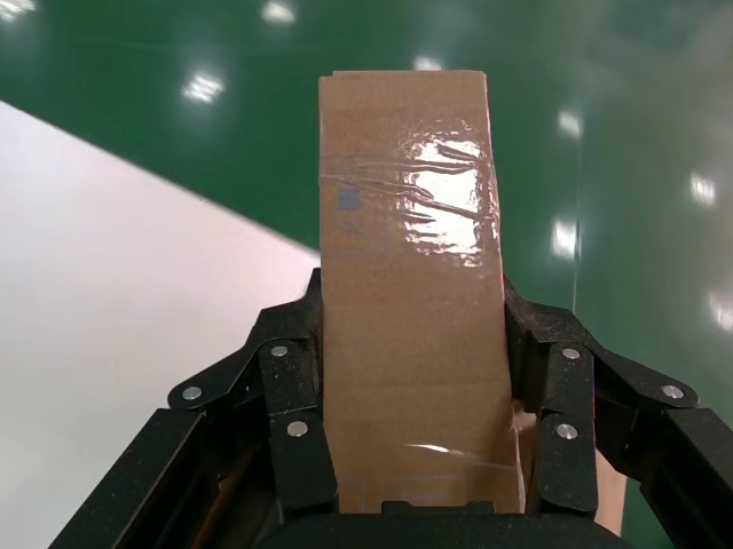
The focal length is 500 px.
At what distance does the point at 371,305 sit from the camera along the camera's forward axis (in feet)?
0.473

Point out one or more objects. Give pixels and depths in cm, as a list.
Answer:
- box (409,286): 14.5 cm

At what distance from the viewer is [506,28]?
3.520ft

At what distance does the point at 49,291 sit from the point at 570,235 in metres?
0.809

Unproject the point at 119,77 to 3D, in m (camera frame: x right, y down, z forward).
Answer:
(-0.412, -0.330, 0.844)

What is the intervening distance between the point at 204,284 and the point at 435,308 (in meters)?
0.591

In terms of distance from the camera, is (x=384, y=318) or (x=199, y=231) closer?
(x=384, y=318)

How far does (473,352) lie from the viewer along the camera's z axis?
14.1 cm

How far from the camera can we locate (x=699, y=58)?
3.479 feet

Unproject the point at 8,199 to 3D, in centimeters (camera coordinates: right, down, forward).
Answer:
(-48.5, -10.2, 68.6)

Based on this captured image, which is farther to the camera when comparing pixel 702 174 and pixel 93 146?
pixel 702 174

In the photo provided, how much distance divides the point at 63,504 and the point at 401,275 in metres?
0.558

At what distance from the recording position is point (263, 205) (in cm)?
78.0

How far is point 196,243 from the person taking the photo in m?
0.714

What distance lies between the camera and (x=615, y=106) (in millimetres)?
1011

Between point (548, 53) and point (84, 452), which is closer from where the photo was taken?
point (84, 452)

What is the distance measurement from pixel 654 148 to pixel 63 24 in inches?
43.86

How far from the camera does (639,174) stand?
94.8 centimetres
